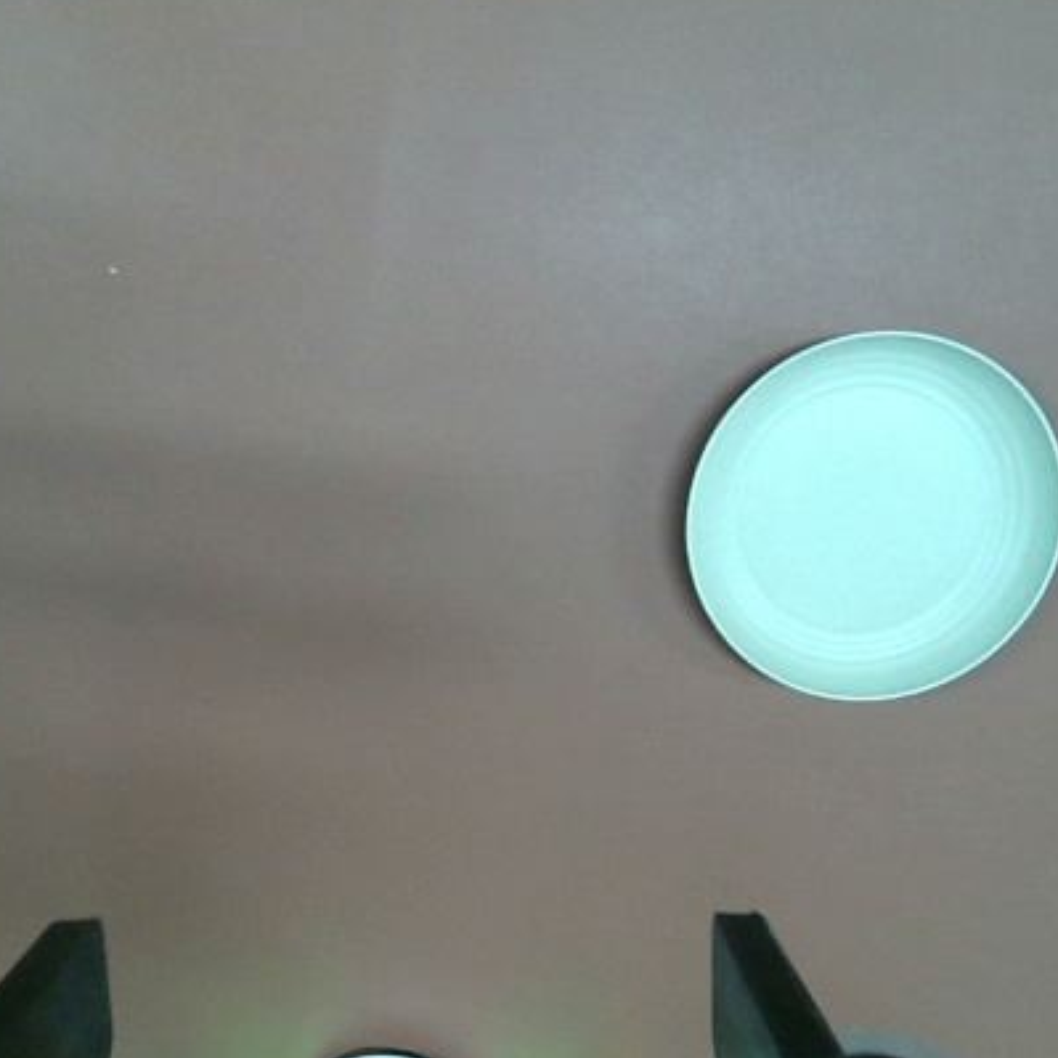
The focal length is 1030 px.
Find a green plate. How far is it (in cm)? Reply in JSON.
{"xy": [876, 523], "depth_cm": 62.7}
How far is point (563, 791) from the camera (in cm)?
68.2
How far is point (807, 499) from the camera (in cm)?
62.5
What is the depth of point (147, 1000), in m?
0.737
